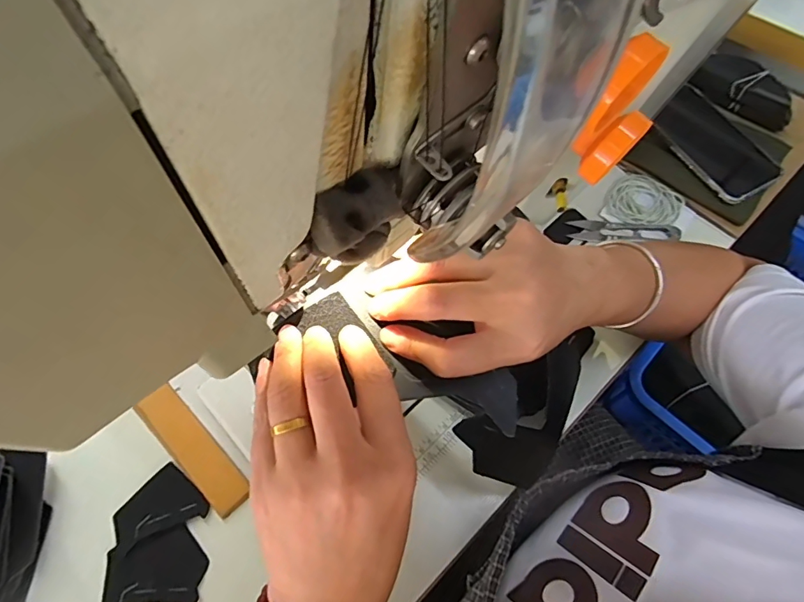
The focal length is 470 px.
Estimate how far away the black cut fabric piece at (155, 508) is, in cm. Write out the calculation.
Edges: (118, 554), (193, 483)
Actual size ≈ 8.4 cm
Apparent size = √((193 − 118)² + (554 − 483)²) = 103 px
Distance = focal length × actual size ÷ apparent size = 470 × 8.4 ÷ 103 = 38.3 cm
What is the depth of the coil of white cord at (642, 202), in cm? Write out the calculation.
Edges: (604, 196), (684, 203)
Actual size ≈ 9.0 cm
Apparent size = √((684 − 604)² + (203 − 196)²) = 80 px
Distance = focal length × actual size ÷ apparent size = 470 × 9.0 ÷ 80 = 52.9 cm
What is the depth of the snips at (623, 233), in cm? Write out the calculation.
Edges: (566, 234), (680, 234)
Actual size ≈ 12.3 cm
Apparent size = 680 − 566 = 114 px
Distance = focal length × actual size ÷ apparent size = 470 × 12.3 ÷ 114 = 50.7 cm
